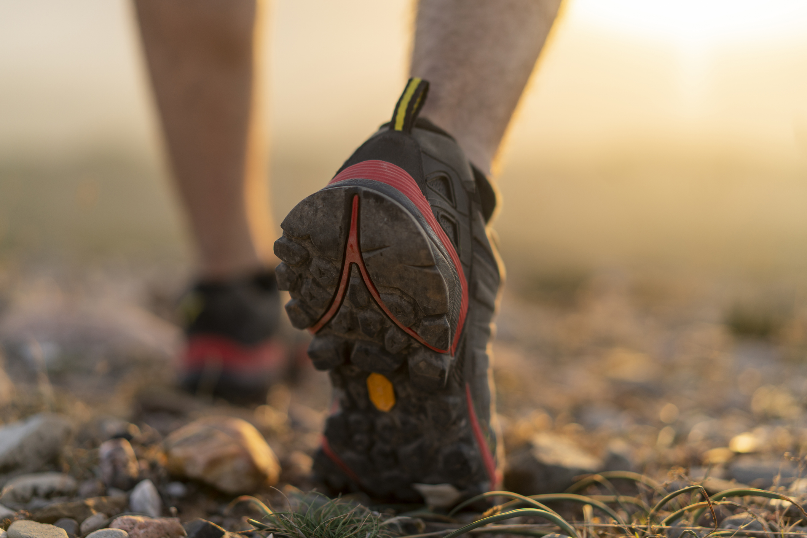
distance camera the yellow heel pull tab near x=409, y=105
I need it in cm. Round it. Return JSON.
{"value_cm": 44}

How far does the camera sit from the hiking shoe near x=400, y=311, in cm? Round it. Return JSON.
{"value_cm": 39}

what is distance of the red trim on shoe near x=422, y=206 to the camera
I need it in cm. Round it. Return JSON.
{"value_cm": 40}

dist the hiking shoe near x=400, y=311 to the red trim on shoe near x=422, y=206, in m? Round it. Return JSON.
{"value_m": 0.06}

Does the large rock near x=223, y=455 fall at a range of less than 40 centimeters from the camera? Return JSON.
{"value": false}

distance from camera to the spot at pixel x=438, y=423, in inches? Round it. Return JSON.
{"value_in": 17}

